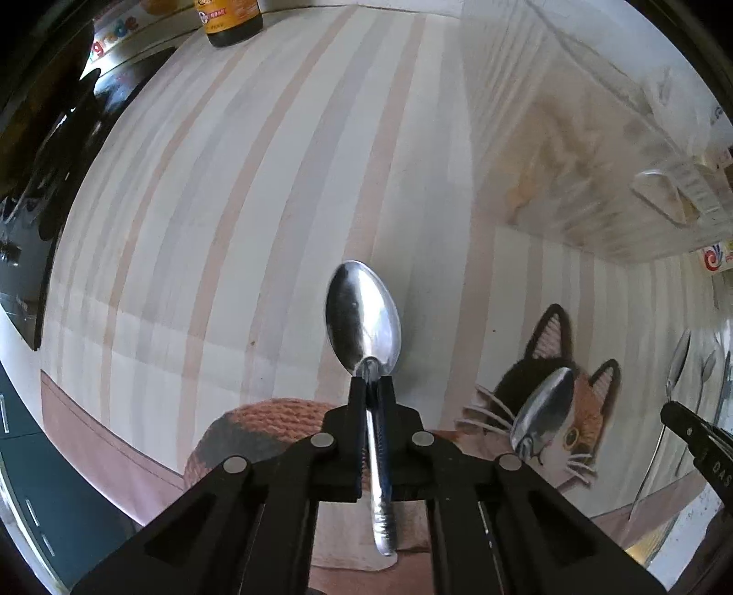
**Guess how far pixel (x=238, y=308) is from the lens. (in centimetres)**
Approximately 13.4 cm.

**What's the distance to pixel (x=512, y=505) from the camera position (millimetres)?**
52 mm or so.

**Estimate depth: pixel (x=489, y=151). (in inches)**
Estimated at 5.9 in.

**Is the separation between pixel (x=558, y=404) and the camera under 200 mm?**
Yes.

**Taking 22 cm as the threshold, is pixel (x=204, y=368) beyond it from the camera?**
No.

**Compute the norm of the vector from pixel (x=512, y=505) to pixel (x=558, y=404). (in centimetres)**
The distance is about 8.8 cm.

